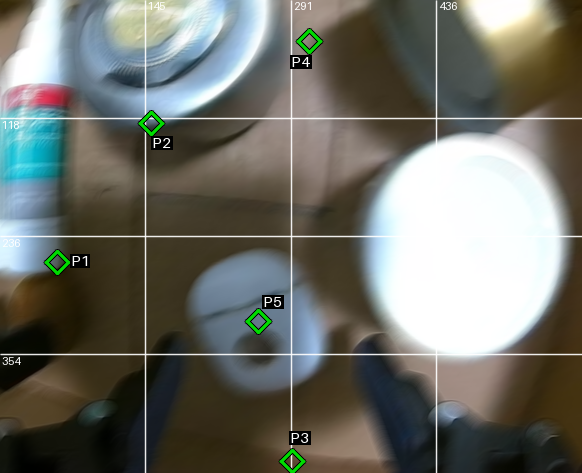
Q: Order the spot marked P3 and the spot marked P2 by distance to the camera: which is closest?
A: spot marked P2
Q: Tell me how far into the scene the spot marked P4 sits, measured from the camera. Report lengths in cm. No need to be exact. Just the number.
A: 11
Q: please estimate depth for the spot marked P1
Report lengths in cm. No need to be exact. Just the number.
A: 12
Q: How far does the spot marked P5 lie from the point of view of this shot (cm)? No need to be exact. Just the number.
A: 13
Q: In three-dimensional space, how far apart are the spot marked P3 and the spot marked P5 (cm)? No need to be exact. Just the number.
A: 8
